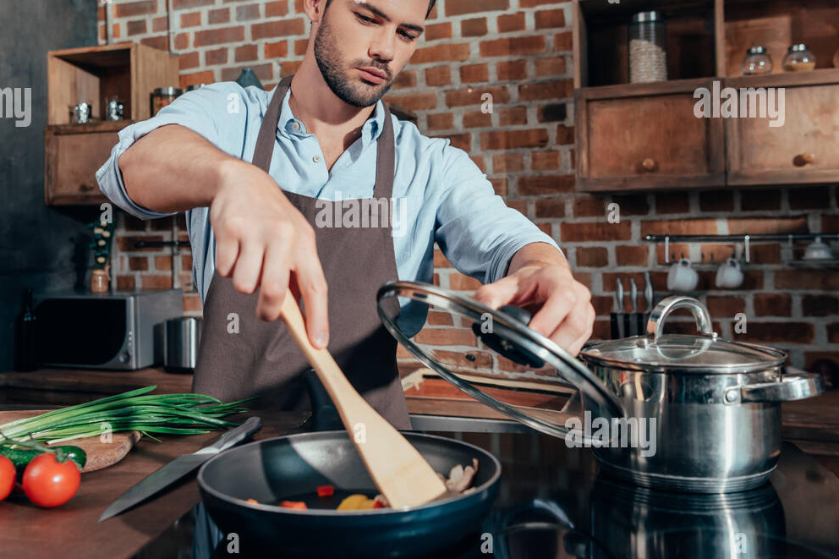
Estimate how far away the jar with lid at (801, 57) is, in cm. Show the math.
Edges: (782, 60), (816, 60)
Actual size parallel to the image plane ≈ 10.2 cm
Size in pixels = 816 - 782 = 34 px
Focal length ≈ 750 px
Distance from the camera = focal length · actual size / size in pixels = 750 · 10.2 / 34 = 225.0 cm
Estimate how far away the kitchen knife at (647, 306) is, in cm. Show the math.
Edges: (649, 273), (641, 334)
Actual size parallel to the image plane ≈ 21.5 cm
Size in pixels = √((649 - 641)² + (334 - 273)²) = 62 px
Distance from the camera = focal length · actual size / size in pixels = 750 · 21.5 / 62 = 260.1 cm
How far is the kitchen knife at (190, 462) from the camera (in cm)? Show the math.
Edges: (100, 517), (261, 420)
Actual size parallel to the image plane ≈ 22.7 cm
Size in pixels = √((261 - 100)² + (517 - 420)²) = 188 px
Distance from the camera = focal length · actual size / size in pixels = 750 · 22.7 / 188 = 90.6 cm
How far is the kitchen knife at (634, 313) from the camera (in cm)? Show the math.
Edges: (633, 277), (633, 335)
Actual size parallel to the image plane ≈ 19.9 cm
Size in pixels = 335 - 277 = 58 px
Distance from the camera = focal length · actual size / size in pixels = 750 · 19.9 / 58 = 257.3 cm
